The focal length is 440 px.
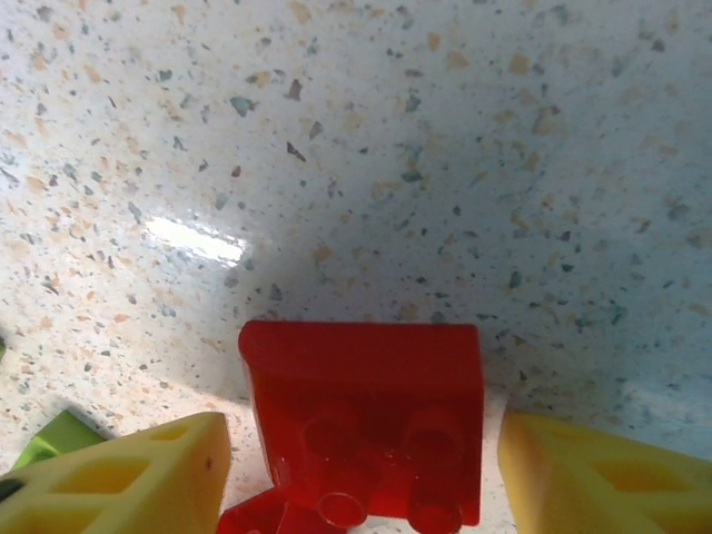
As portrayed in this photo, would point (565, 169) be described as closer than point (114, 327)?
Yes

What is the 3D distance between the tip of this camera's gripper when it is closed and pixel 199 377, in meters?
0.04

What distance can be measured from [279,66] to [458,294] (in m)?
0.05

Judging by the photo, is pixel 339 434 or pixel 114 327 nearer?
pixel 339 434

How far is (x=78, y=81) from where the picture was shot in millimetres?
79

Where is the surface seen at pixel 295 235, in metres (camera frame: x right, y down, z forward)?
(-0.012, -0.007, 0.083)

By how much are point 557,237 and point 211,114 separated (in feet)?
0.21

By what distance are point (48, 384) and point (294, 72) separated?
104 millimetres

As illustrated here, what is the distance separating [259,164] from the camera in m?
0.08

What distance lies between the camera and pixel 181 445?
74 millimetres

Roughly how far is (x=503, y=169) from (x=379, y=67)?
26mm

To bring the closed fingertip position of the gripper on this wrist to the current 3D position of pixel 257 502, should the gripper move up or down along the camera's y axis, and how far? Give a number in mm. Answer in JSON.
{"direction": "down", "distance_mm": 26}

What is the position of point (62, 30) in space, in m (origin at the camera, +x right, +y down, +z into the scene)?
(-0.052, -0.042, 0.076)

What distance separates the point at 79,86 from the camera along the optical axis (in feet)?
0.26

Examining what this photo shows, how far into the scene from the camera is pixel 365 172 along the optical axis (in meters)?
0.08

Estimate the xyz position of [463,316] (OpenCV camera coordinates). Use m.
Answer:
(0.020, 0.009, 0.083)

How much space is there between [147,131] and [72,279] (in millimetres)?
42

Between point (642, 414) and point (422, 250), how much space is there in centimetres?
5.4

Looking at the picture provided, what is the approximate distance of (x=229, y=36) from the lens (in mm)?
71

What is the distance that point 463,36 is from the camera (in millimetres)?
65

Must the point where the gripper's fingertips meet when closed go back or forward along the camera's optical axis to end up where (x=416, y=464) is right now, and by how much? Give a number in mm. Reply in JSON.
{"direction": "back", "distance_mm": 19}

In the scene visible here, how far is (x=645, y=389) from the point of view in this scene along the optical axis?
0.08 meters

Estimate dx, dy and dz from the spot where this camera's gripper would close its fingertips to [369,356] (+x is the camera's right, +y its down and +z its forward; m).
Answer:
(0.001, -0.019, -0.014)

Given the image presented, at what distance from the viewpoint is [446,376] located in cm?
7.2
